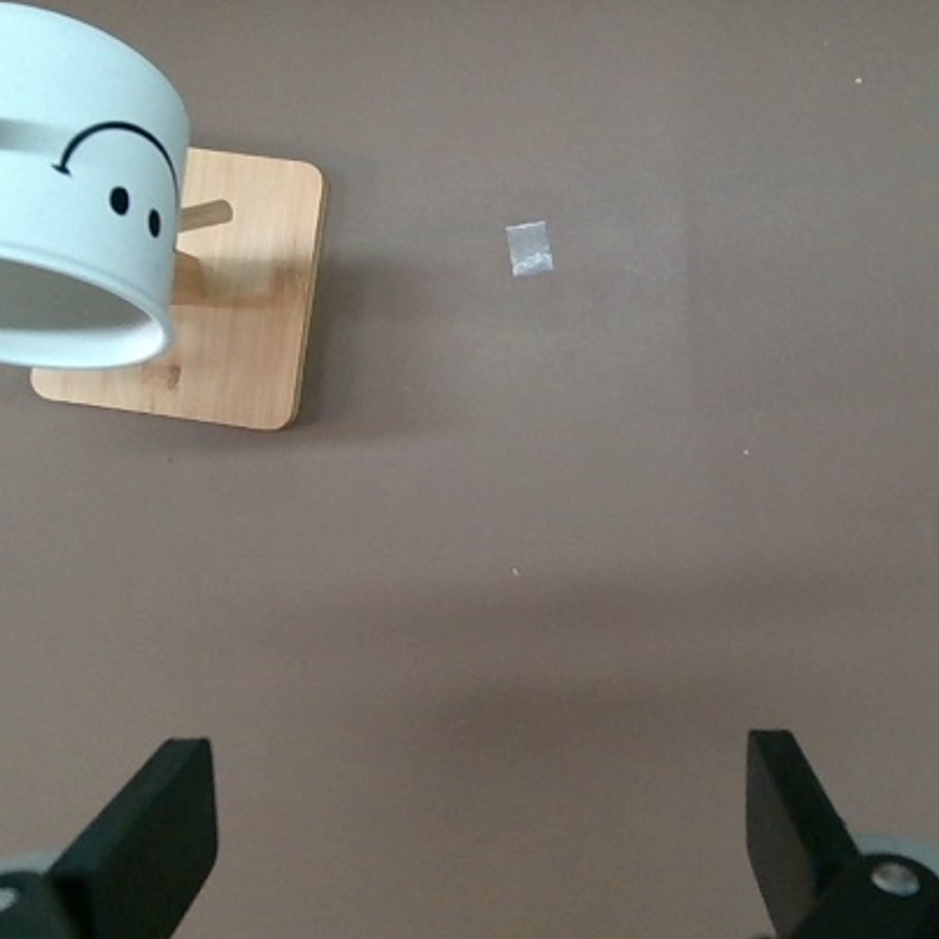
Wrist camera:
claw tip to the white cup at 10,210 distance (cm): 20.4
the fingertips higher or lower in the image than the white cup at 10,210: lower
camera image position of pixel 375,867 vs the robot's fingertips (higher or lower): lower
